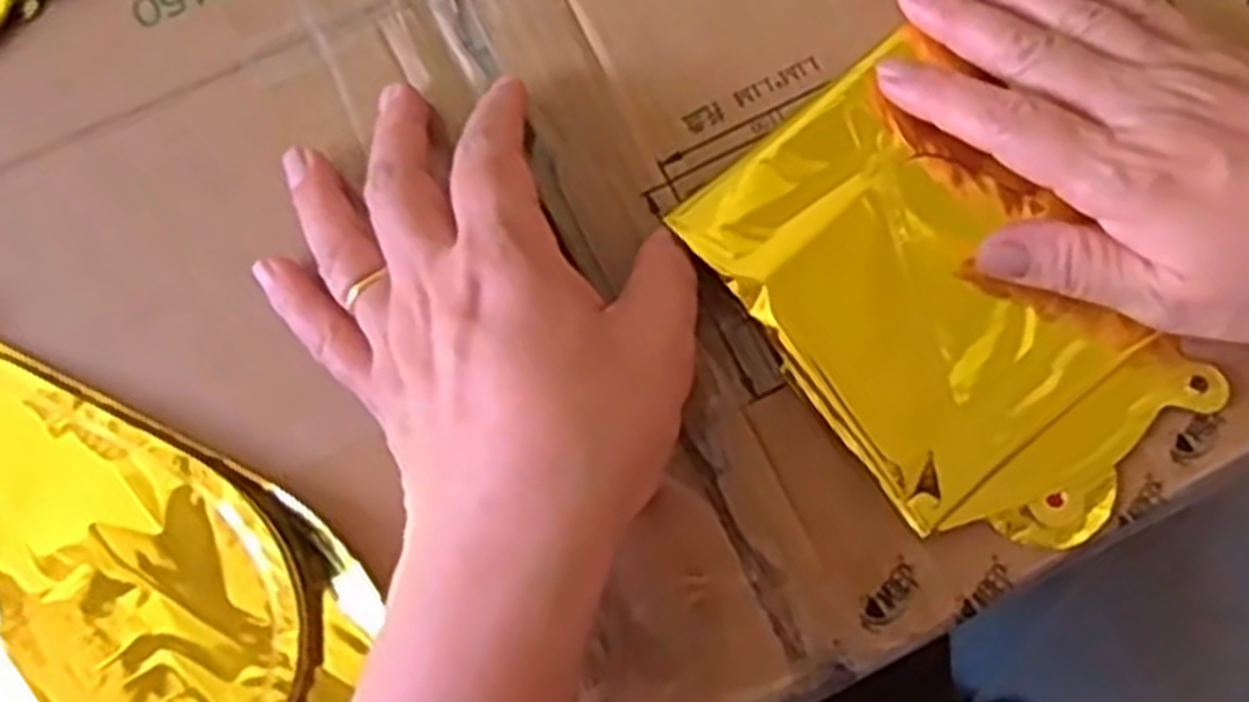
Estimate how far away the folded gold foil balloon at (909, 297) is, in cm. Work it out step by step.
Opposite edges: (784, 121), (1113, 514)
Physical size ≈ 15.2 cm
Size in pixels = sqrt((1113 - 784)^2 + (514 - 121)^2) = 513 px
Focal length ≈ 1140 px
Depth = focal length * physical size / size in pixels = 1140 * 15.2 / 513 = 33.8 cm
